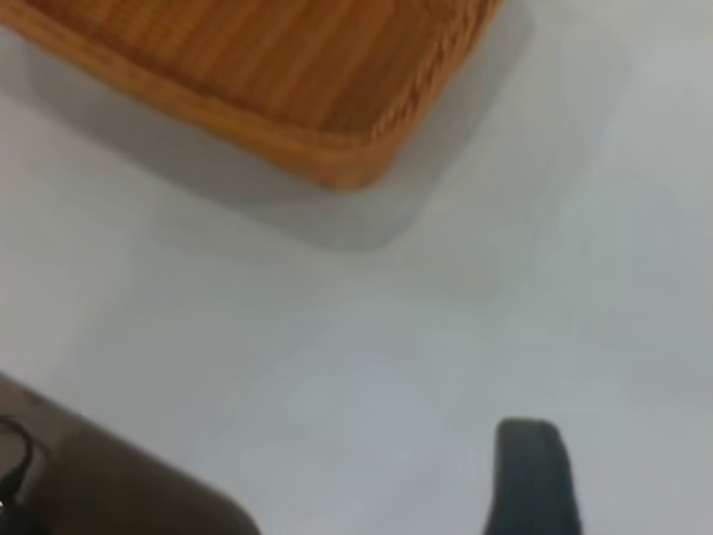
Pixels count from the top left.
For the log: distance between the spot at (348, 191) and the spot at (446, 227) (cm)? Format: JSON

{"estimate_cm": 5.4}

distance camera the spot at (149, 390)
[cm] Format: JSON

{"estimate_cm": 47.7}

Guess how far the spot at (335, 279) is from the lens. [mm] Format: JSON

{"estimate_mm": 500}

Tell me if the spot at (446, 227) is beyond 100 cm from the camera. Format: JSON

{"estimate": false}

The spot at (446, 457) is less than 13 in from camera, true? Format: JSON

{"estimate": false}

